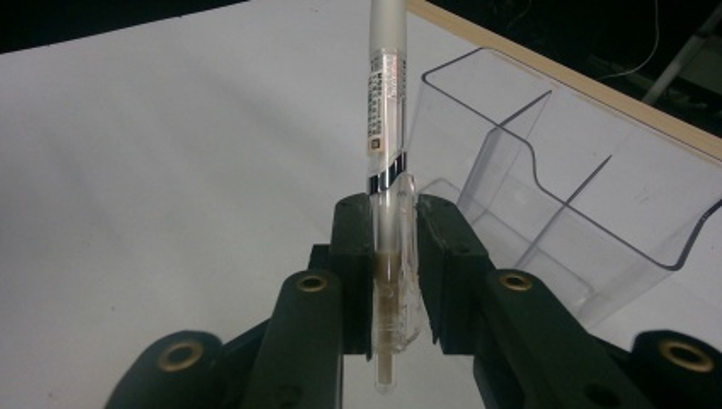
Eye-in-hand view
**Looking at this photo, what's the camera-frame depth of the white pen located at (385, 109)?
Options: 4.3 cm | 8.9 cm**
8.9 cm

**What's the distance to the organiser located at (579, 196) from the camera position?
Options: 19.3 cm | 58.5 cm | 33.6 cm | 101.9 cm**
19.3 cm

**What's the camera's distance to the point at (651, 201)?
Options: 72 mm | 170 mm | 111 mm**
170 mm

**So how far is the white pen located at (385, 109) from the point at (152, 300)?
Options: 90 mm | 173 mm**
173 mm

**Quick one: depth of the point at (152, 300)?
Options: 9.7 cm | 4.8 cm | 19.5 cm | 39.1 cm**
19.5 cm

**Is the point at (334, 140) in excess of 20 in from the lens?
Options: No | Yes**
No

